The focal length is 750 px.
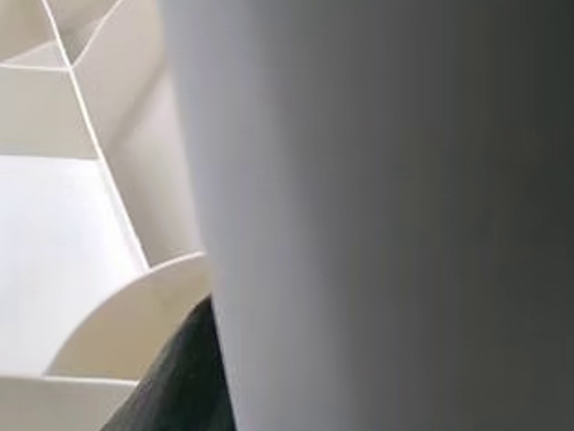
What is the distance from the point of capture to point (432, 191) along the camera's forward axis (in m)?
0.044

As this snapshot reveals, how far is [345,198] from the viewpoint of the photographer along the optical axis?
1.82 inches

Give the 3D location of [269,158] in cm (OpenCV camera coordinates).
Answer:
(-0.1, -0.4, 4.8)

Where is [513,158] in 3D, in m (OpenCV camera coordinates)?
(0.013, -0.003, 0.042)

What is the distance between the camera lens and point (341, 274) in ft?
0.162

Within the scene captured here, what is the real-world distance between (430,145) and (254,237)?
0.63 inches

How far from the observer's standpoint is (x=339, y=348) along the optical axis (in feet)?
0.172

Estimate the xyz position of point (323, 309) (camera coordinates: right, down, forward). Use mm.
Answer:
(3, 6, 51)

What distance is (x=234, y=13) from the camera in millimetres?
45

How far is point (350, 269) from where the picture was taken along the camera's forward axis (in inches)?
1.92

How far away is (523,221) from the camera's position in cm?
4.4

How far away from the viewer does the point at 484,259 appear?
4.6cm

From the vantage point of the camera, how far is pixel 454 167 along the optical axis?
0.141ft
